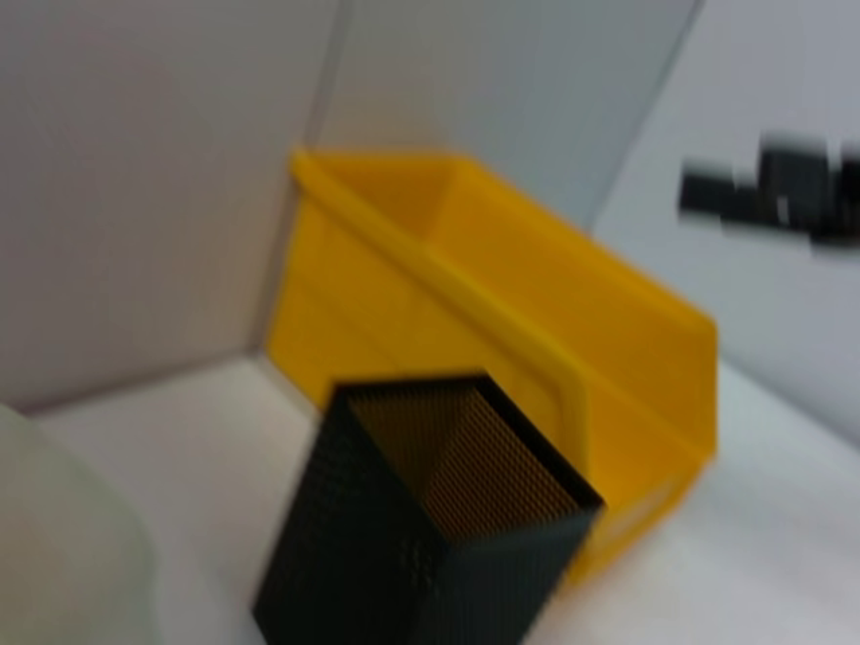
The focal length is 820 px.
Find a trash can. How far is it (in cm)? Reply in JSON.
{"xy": [390, 513], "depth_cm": 25.0}
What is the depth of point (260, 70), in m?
0.352
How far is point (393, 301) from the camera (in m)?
0.389
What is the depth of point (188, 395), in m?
0.420
